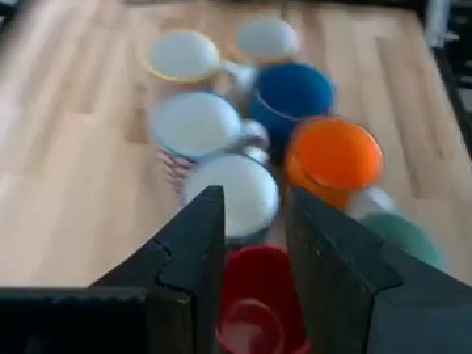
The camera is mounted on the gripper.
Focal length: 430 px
> How far must you still advance to be level with the red mug at [261, 332]?
around 0.170 metres
> What depth does the camera see the orange mug at [333, 163] at?
around 0.394 metres
> How far off are the gripper fingertips from the blue mug at [293, 95]?
around 0.374 metres
> Relative to the gripper's current aim, how far over and up or down is the red mug at [261, 332]?
0.022 metres right and 0.213 metres down
> Sideways, where's the orange mug at [333, 163] compared to the fingertips?
0.093 metres right
